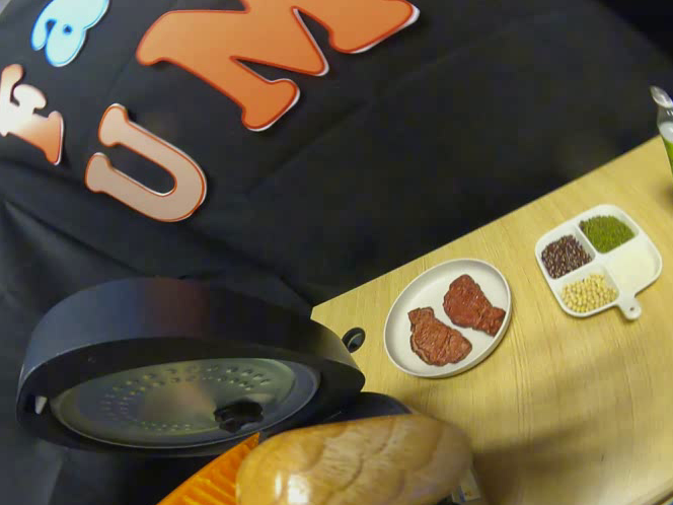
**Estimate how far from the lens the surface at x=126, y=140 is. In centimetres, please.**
50.4 cm, roughly.

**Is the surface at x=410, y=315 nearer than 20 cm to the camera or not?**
no

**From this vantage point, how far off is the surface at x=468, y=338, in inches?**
That's 15.8 in.

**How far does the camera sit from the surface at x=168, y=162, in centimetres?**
54.4 cm from the camera.

